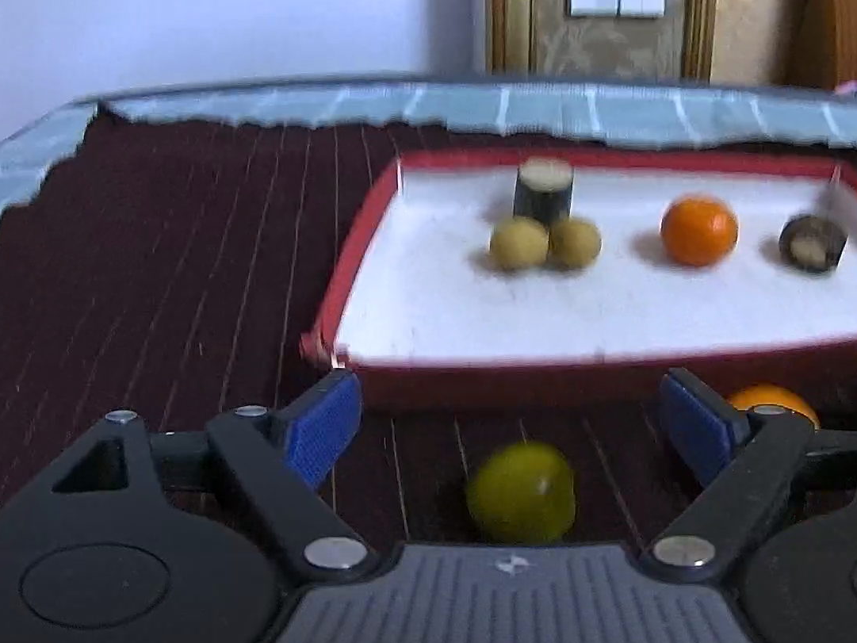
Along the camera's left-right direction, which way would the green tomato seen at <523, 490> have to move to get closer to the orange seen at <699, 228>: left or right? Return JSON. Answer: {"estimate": "right"}
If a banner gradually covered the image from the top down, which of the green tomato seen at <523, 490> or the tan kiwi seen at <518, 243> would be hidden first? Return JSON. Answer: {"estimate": "the tan kiwi"}
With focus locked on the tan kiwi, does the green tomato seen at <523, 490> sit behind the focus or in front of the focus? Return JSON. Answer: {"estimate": "in front of the focus"}
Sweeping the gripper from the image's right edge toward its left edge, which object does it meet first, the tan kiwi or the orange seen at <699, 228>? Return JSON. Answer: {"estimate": "the orange"}
